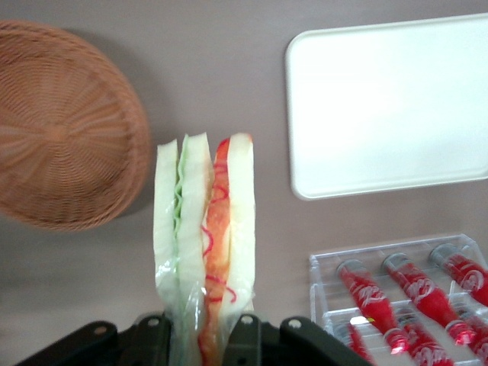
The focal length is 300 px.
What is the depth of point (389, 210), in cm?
54.9
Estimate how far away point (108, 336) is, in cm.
9.7
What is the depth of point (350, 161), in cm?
50.8
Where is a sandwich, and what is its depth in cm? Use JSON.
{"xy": [204, 237], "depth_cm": 11.9}
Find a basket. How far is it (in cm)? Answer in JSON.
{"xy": [62, 146], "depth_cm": 45.6}
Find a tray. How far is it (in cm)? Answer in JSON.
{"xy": [389, 107], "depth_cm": 48.0}
